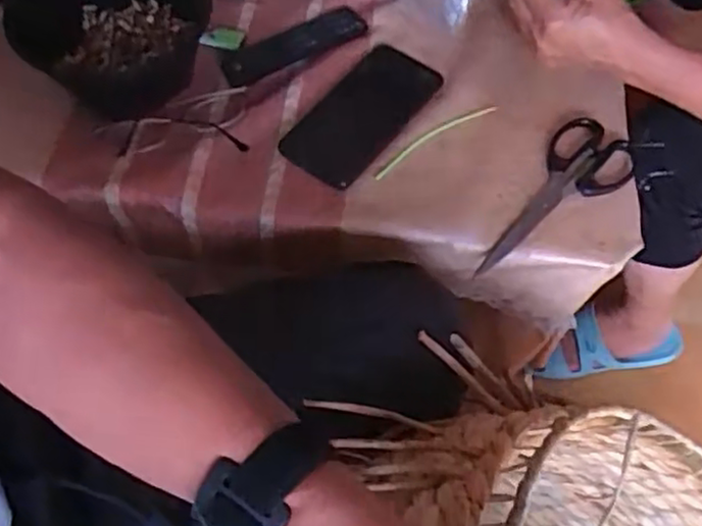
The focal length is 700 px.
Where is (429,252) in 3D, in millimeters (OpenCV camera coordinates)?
(66, -9, 591)

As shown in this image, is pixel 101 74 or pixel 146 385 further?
pixel 101 74

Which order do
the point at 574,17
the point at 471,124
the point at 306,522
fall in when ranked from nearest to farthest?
1. the point at 306,522
2. the point at 574,17
3. the point at 471,124

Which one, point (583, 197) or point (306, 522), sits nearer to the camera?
point (306, 522)

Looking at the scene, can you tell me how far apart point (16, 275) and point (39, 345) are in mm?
31

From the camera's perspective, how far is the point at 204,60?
66.5 centimetres

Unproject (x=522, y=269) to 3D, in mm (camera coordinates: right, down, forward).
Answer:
(148, 6, 600)

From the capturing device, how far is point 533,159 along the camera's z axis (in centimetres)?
62.5

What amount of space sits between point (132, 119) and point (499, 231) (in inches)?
13.03

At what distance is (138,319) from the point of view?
0.29 metres

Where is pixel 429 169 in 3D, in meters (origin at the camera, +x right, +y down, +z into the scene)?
(0.069, -0.082, 0.614)

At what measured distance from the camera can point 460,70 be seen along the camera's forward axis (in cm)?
66.8

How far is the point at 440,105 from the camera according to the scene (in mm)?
649

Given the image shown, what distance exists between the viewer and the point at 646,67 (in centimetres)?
59.7

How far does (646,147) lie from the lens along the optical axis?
2.134 ft

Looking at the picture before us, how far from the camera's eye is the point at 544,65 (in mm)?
632

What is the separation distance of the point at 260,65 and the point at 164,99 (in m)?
0.09

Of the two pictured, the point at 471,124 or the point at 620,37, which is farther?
the point at 471,124

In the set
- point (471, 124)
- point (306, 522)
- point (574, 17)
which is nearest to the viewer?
point (306, 522)

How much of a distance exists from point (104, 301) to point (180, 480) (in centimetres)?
8.2

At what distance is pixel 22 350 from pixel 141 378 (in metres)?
0.06

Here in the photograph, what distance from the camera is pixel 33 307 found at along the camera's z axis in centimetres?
29.5

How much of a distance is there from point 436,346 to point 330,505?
0.23 m
